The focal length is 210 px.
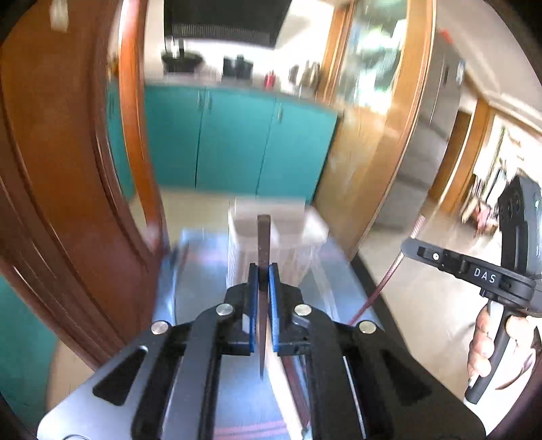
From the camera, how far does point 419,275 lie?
1.272m

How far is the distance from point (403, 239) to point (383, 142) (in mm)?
1222

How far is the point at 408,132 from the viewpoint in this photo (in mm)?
691

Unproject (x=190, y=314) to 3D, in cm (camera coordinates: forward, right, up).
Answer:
(33.4, -13.0, -17.1)

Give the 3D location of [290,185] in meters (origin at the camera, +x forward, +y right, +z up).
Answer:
(1.535, 0.208, 0.251)

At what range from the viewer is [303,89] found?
57.98 inches

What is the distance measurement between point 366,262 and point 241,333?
4.748ft

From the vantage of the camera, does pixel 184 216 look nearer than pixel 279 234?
No

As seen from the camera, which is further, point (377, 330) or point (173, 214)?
point (173, 214)

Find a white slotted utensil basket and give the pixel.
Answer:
(275, 234)

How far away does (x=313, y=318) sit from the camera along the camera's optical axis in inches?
2.76

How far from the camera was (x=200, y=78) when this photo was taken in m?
1.307

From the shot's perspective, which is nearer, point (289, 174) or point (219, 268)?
point (219, 268)

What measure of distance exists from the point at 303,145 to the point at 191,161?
0.768 metres

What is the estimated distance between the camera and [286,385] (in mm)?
265

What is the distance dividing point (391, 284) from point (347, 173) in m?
0.795

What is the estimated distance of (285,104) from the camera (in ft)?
3.822

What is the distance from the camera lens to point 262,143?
4.287 feet
